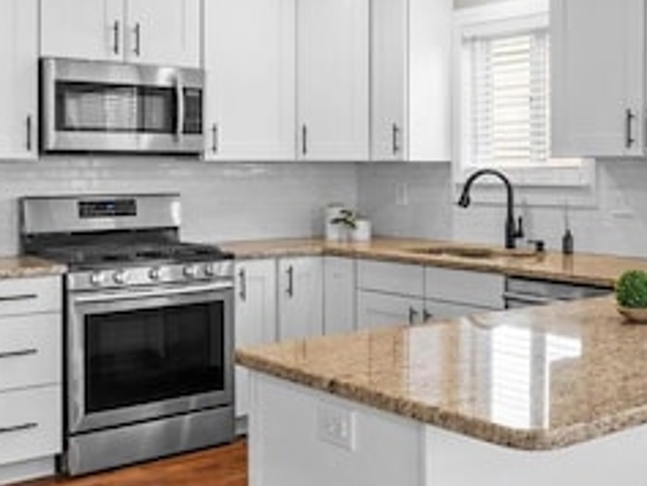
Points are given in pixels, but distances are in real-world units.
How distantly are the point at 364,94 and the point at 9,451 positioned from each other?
2276 mm

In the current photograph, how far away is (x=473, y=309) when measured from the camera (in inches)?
163

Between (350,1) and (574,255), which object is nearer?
(574,255)

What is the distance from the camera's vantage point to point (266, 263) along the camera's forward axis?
4920 mm

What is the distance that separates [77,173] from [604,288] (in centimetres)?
268

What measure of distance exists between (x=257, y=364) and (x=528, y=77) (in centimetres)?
303

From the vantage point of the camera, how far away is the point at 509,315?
2558 mm

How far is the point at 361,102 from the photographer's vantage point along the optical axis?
16.9 ft

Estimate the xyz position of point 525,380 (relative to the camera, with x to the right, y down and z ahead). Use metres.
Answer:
(0.37, 0.25, 1.81)

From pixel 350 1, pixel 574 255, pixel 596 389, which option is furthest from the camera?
pixel 350 1

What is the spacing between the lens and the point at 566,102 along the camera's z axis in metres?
3.96

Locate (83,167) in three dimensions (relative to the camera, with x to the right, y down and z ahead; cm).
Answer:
(-111, -37, 500)

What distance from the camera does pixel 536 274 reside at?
3.74 m

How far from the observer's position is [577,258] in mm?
4221

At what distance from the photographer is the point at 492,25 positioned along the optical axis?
481 cm

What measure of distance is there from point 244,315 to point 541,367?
9.97 ft

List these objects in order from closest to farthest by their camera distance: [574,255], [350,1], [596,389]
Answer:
1. [596,389]
2. [574,255]
3. [350,1]

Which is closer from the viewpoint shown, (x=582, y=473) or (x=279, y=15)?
(x=582, y=473)

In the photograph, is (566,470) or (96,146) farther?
(96,146)

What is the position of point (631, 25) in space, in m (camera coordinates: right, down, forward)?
(1.17, -0.82, 3.61)

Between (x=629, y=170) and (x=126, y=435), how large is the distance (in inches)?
95.1

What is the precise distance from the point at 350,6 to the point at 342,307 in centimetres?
154

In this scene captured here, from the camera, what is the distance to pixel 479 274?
4096 millimetres
